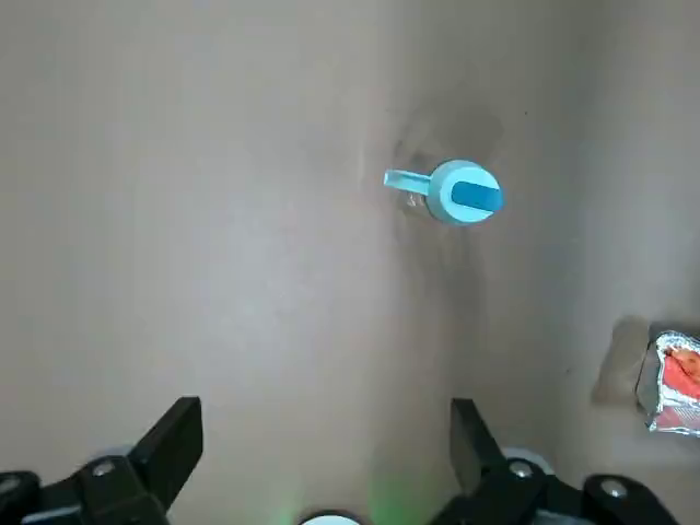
**i need the depth for the bottle near <459, 195>
Tell me briefly.**
The z-distance from the camera to the bottle near <459, 195> is 40.5 cm.

**Distance from camera to the spot at pixel <478, 343>: does it exceed 100 cm? Answer yes or no.**
No.

**Find the distance between the spot at pixel <582, 383> and the camera. Tell me briefly.**
Measured from the camera, the spot at pixel <582, 383> is 66.7 cm away.

**Tell me the distance from the viewpoint to the spot at pixel <91, 409>. Tell me briefly.**
Seen from the camera, the spot at pixel <91, 409> lies at a depth of 65.9 cm.

**The bottle near <459, 195> is how far from the spot at pixel <168, 248>? Tell me briefly.**
The distance separating the spot at pixel <168, 248> and the bottle near <459, 195> is roughly 42.0 cm.

**Checking: how far is the spot at pixel <241, 93> from my camera right now? Tell me briefly.**
The camera sees the spot at pixel <241, 93> at a depth of 56.5 cm.

**If I'm looking through this camera, how far away is the spot at pixel <298, 181>? Tell me briefly.**
The spot at pixel <298, 181> has a depth from the camera of 59.1 cm.

**what depth is the spot at pixel <168, 248> at
Tell me briefly.**
In this image, the depth of the spot at pixel <168, 248> is roughly 60.8 cm.

